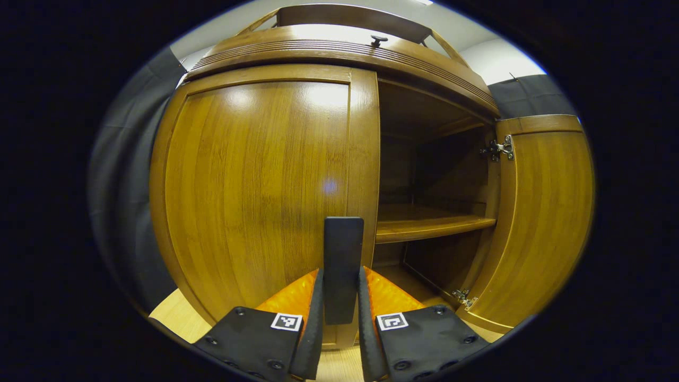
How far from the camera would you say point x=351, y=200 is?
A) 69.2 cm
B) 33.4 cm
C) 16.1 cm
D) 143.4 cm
C
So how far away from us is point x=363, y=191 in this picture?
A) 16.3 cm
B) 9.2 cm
A
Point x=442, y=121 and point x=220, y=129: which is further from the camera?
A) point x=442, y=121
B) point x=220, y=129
A
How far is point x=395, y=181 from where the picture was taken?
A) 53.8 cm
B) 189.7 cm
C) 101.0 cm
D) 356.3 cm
A
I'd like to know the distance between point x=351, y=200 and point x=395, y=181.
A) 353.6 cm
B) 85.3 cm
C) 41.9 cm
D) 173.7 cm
C
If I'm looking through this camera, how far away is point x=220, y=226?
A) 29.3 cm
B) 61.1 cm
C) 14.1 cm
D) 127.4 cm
C
